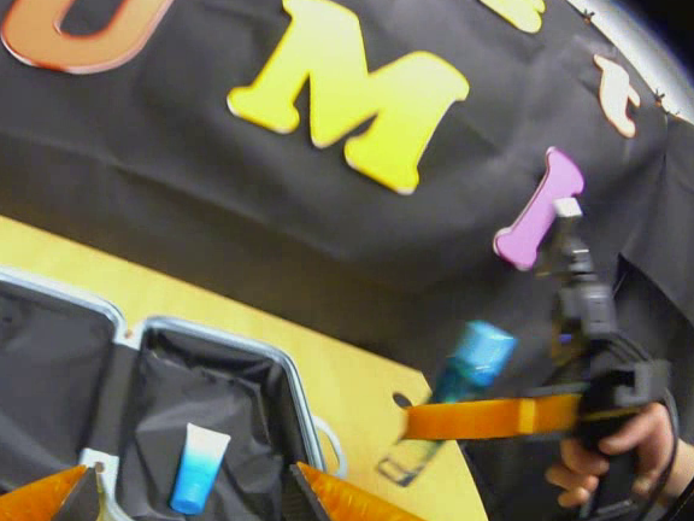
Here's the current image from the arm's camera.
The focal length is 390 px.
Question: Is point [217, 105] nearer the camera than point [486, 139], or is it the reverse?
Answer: Going with point [217, 105].

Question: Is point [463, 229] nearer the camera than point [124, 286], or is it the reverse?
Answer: Point [124, 286].

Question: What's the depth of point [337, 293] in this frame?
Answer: It's roughly 717 millimetres from the lens.

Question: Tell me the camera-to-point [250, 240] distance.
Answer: Point [250, 240] sits about 617 millimetres away.

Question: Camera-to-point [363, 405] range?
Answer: 629 millimetres or so.

